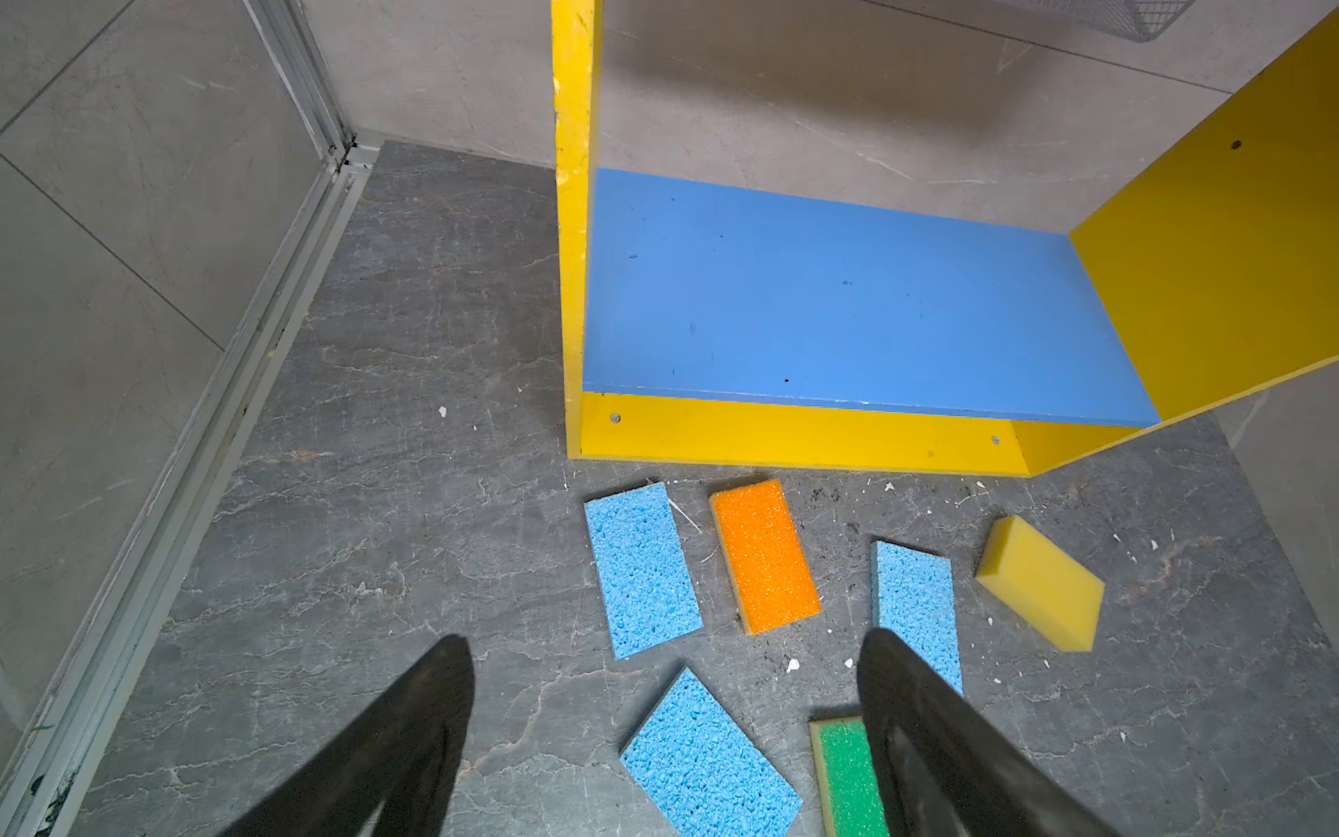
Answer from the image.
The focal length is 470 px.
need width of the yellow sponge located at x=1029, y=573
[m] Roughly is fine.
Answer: Approximately 0.07 m.
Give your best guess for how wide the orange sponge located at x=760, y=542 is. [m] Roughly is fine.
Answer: Approximately 0.07 m.
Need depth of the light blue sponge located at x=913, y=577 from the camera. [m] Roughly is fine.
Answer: Approximately 0.44 m.
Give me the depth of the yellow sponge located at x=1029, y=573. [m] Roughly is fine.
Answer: Approximately 0.44 m.
